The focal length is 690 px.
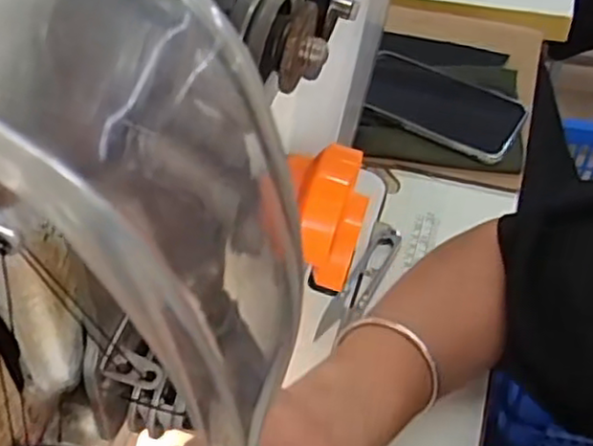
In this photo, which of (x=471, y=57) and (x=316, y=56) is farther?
(x=471, y=57)

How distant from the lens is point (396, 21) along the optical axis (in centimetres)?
74.5

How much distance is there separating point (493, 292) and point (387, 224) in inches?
7.46

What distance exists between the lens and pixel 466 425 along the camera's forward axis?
18.31 inches

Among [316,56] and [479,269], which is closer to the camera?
[316,56]

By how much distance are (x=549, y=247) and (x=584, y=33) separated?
3.518 feet

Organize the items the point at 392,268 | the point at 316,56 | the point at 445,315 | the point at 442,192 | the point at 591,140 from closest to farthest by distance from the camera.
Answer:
the point at 316,56 → the point at 445,315 → the point at 392,268 → the point at 442,192 → the point at 591,140

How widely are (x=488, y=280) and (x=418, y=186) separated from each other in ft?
0.70

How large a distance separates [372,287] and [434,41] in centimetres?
32.1

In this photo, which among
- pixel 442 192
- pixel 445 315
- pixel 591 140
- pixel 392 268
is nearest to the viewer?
pixel 445 315

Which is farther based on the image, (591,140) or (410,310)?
(591,140)

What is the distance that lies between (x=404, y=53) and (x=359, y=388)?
41.9 centimetres

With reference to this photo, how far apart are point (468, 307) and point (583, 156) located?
0.66 metres

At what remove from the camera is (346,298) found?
1.754 ft

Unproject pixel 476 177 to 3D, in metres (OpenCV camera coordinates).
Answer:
(0.161, -0.040, 0.606)

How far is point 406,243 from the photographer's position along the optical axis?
57.1 centimetres

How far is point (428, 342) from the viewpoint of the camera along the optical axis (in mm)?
388

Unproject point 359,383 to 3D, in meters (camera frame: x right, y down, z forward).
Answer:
(0.033, 0.085, 0.363)

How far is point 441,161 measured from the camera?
2.016ft

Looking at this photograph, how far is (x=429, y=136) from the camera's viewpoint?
62.6cm

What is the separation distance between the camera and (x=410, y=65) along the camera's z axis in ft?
2.20

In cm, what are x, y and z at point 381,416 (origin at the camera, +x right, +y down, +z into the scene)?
(4.4, 10.0, 35.4)

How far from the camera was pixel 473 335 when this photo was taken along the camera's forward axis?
39.4 centimetres
